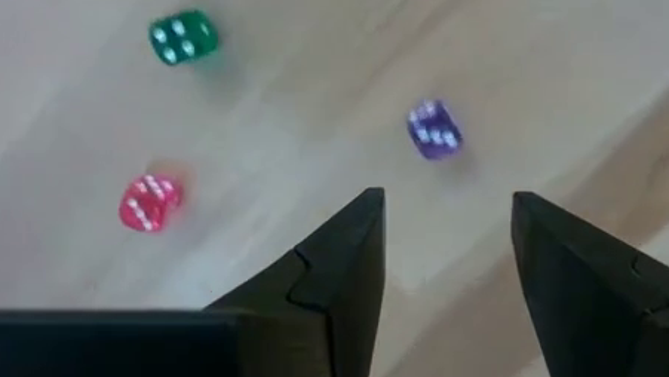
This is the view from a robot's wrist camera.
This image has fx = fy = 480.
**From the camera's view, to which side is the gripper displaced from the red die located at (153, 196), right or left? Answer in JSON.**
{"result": "right"}

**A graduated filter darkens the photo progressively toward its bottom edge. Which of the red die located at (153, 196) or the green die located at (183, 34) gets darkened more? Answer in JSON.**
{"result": "the red die"}

